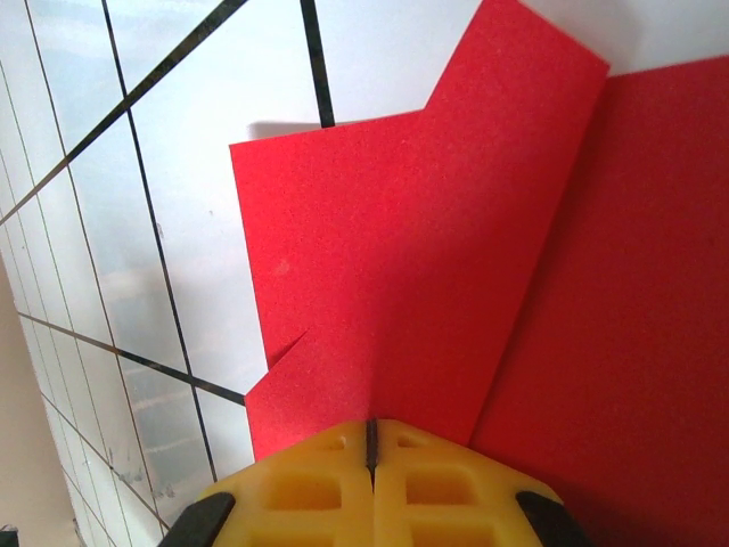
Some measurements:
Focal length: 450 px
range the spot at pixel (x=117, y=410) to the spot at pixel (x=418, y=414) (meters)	0.248
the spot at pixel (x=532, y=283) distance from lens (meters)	0.062
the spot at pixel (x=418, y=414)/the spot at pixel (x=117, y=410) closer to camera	spot at pixel (x=418, y=414)
